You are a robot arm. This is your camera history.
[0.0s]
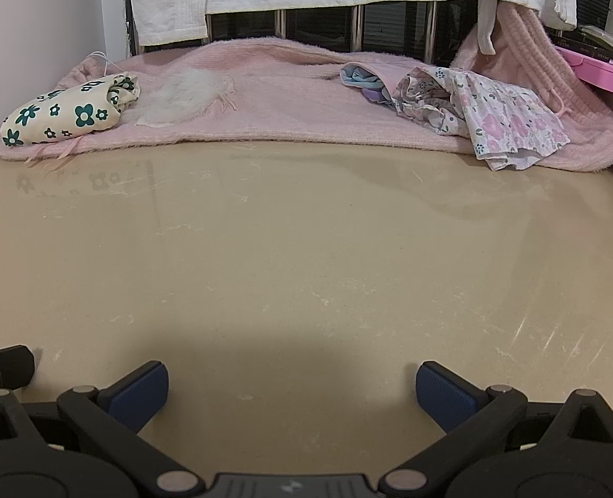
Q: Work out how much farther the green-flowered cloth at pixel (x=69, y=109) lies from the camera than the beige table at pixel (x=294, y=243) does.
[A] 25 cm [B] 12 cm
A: [B] 12 cm
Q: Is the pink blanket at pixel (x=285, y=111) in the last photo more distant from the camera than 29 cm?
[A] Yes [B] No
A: [A] Yes
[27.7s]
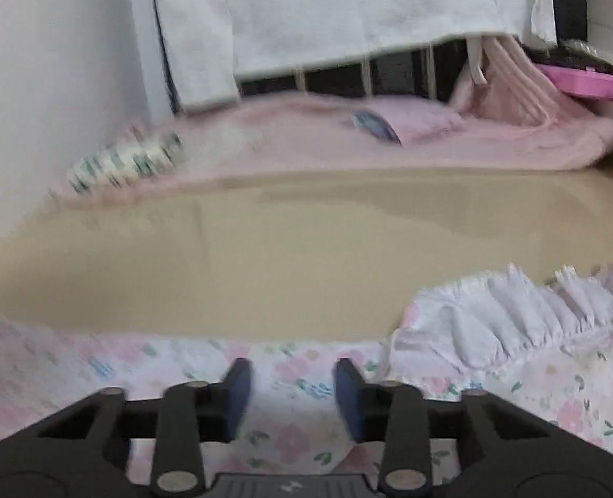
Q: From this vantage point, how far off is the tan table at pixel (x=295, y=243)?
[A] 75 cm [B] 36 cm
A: [B] 36 cm
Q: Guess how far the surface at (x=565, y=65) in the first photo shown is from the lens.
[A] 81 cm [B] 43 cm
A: [B] 43 cm
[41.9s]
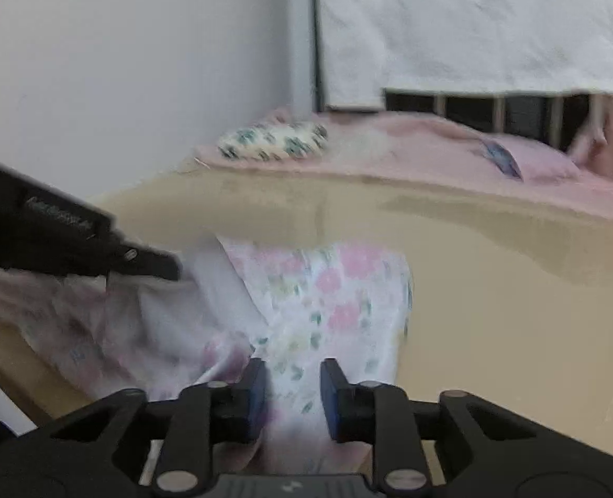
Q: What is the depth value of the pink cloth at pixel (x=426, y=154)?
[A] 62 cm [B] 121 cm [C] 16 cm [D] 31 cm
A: [A] 62 cm
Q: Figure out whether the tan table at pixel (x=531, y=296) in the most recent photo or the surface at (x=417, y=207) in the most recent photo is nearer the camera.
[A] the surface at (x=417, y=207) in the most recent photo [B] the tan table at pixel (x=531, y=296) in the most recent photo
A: [B] the tan table at pixel (x=531, y=296) in the most recent photo
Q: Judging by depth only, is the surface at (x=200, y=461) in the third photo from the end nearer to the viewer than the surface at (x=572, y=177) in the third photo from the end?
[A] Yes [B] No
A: [A] Yes
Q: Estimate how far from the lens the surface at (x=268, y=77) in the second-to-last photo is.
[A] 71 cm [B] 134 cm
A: [A] 71 cm
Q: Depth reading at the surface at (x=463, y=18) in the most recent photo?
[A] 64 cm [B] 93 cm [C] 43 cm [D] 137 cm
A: [A] 64 cm
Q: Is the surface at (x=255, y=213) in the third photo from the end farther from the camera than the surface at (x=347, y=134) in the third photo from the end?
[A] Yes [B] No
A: [B] No
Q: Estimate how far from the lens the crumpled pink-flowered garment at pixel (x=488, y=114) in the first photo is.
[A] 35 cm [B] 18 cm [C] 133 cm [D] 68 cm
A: [A] 35 cm
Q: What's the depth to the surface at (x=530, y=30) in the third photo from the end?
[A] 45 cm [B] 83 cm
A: [A] 45 cm
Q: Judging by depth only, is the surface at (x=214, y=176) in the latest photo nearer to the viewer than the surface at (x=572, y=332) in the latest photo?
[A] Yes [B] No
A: [B] No
